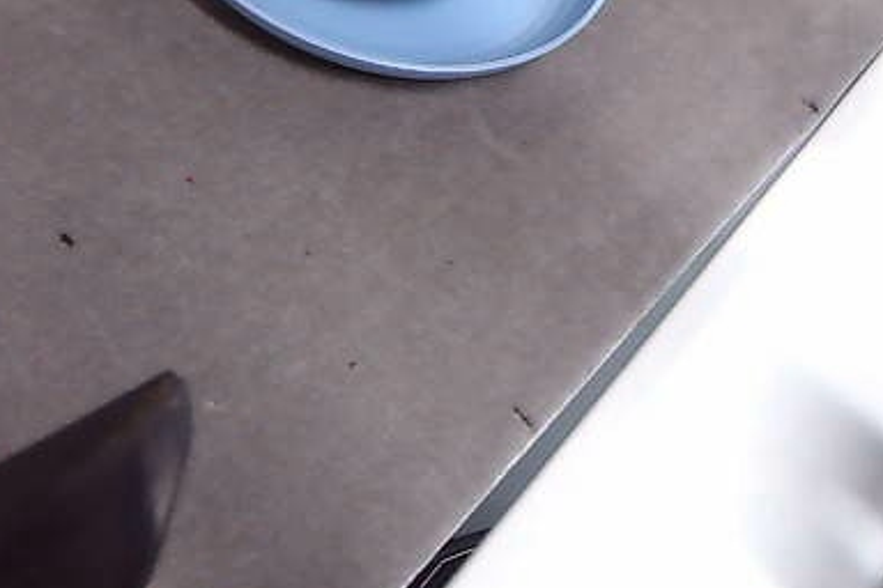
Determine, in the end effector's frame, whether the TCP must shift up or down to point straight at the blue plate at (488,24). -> down
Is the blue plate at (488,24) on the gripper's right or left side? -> left
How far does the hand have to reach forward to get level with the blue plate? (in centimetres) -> 33.4
